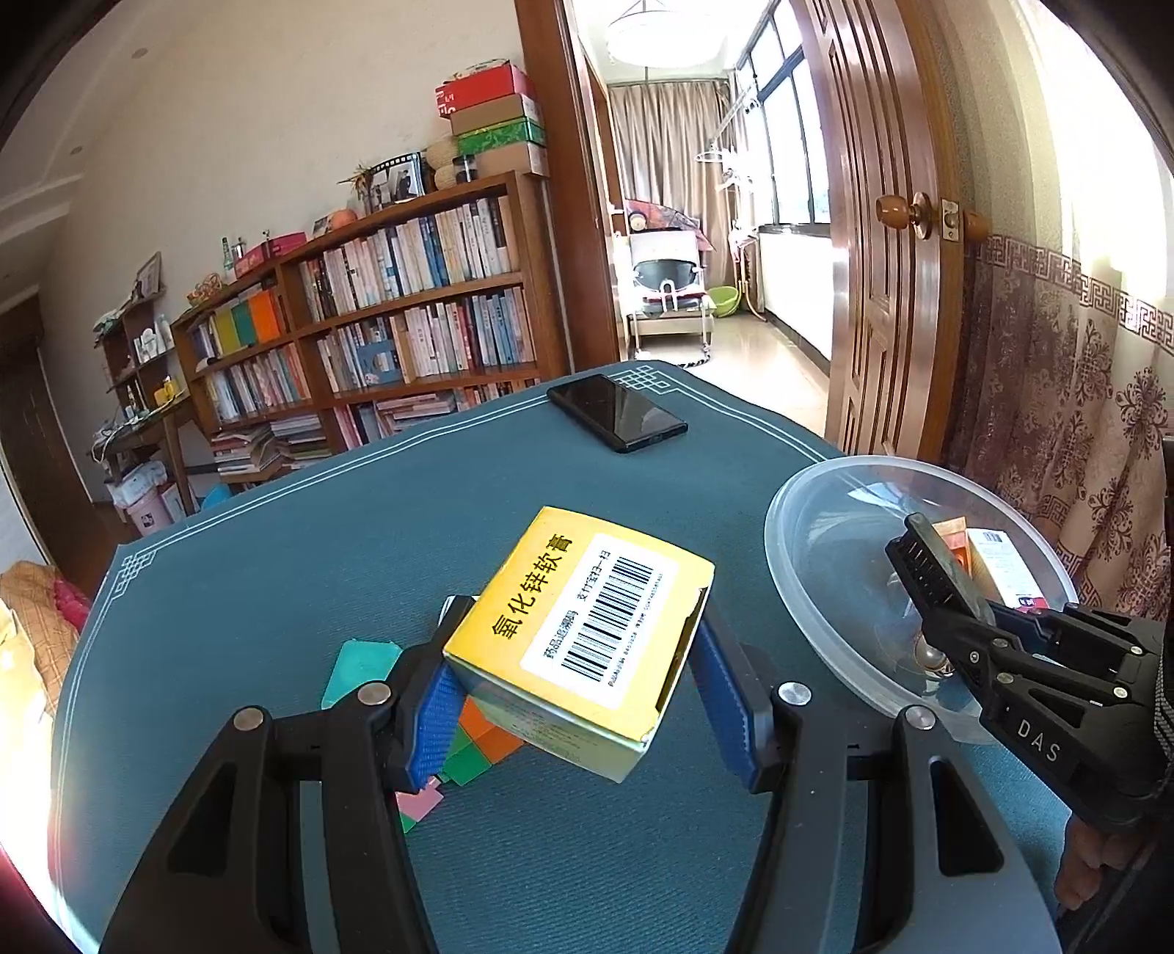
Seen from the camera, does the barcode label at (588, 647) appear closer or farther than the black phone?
closer
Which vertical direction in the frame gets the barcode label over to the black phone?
up
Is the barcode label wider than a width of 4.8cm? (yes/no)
no
